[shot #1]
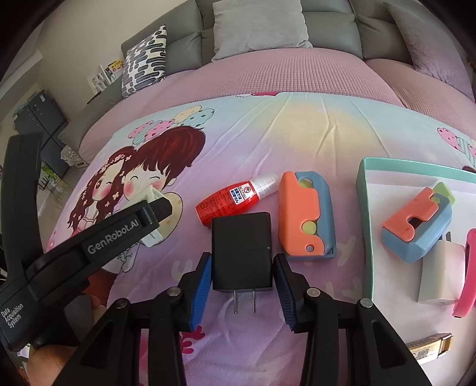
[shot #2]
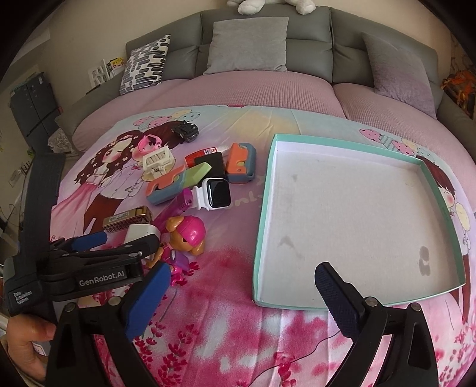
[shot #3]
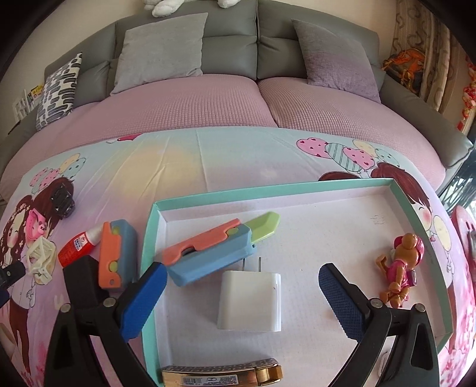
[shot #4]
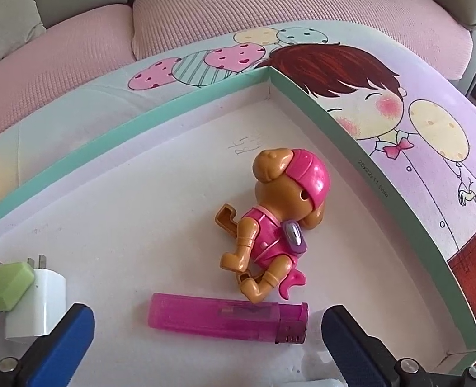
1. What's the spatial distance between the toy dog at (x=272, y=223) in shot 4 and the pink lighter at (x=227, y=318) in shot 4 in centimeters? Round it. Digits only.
5
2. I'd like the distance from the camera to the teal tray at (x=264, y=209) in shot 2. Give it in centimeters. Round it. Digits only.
18
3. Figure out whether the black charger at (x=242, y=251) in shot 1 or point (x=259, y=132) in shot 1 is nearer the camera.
black charger at (x=242, y=251) in shot 1
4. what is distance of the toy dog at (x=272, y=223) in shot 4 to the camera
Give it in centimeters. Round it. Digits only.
13
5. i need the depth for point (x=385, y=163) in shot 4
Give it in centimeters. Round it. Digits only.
17
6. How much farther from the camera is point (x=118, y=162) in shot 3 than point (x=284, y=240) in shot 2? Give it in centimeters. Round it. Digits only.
4
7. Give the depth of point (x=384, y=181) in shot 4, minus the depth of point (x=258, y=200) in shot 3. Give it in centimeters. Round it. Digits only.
-3
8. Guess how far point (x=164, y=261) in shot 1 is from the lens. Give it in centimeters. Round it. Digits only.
15
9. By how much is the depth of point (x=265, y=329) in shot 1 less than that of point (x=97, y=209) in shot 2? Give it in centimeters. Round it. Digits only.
14
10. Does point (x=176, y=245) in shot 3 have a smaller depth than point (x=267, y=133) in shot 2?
yep
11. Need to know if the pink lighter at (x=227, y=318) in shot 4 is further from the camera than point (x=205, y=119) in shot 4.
nope
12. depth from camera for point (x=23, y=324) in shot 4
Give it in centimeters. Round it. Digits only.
11
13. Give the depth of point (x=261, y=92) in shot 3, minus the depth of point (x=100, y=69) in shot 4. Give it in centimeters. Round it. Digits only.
24
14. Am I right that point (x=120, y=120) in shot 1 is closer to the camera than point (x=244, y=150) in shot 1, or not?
nope
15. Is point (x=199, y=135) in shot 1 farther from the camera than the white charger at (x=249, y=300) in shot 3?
yep
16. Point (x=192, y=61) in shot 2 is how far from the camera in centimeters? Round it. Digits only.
80
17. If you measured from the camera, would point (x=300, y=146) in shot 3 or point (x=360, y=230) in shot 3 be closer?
point (x=360, y=230) in shot 3
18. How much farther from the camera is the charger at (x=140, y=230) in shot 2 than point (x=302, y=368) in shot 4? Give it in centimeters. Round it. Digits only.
7
